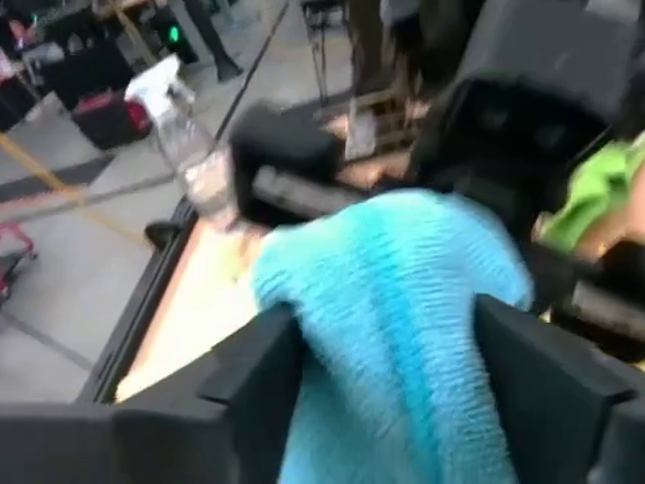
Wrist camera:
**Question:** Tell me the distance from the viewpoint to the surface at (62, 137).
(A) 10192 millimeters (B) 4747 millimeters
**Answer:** B

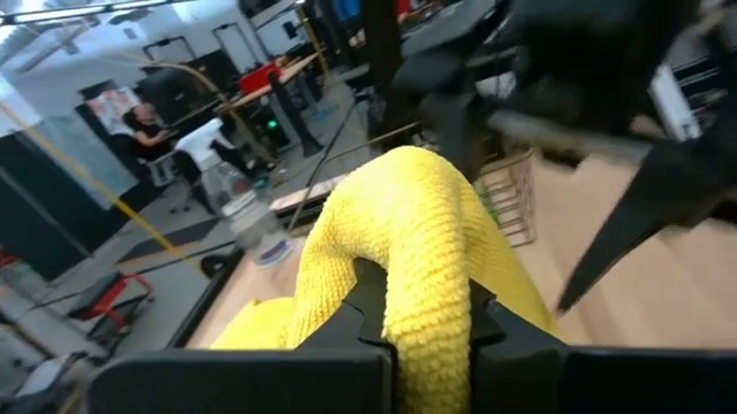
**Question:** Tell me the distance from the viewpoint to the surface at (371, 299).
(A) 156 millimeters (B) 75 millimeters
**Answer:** B

